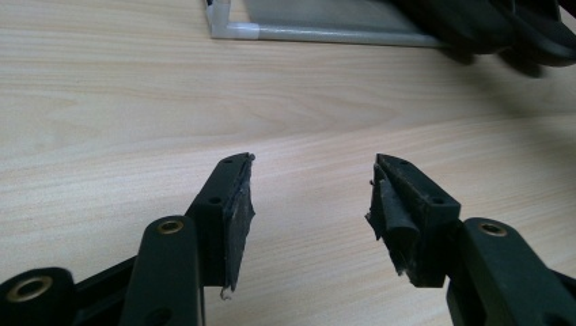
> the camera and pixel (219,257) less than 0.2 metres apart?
Yes
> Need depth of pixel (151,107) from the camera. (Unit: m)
0.171 metres
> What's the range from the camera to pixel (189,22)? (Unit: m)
0.219 metres
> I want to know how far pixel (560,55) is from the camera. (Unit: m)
0.304 metres
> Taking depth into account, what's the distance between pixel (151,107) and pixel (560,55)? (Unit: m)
0.393 metres
